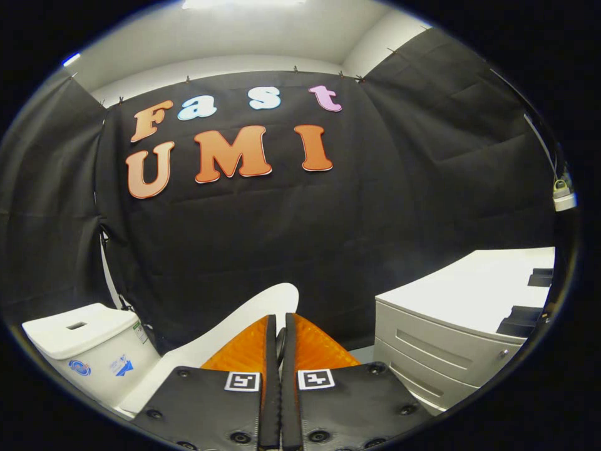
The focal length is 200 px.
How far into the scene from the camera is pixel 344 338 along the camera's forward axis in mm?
1020

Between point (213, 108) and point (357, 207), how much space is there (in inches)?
41.19

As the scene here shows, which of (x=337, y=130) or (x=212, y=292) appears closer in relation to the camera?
(x=212, y=292)

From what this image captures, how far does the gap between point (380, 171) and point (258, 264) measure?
2.900ft

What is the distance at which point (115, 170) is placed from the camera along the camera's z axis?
32.02 inches

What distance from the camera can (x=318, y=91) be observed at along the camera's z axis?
107.5 centimetres

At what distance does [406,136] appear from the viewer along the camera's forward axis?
1.059 m

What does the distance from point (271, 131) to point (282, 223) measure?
0.563m

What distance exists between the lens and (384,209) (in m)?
1.074

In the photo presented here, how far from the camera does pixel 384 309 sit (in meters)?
0.398

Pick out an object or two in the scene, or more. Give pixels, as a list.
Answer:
- small square black-and-white marker (241, 381)

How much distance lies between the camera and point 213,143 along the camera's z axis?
90.4 centimetres

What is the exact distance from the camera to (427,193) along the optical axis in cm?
103.6

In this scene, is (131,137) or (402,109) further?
(402,109)

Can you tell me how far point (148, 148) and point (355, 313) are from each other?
160.0cm

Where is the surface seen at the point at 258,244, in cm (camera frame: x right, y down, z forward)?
(-19.3, 10.2, 94.0)

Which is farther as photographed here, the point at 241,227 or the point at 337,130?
the point at 337,130

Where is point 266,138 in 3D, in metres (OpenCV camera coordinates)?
(-0.164, -0.515, 0.961)
